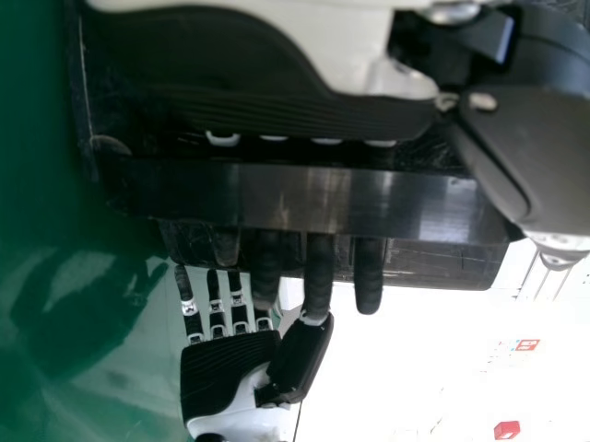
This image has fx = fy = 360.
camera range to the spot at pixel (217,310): 0.256 metres
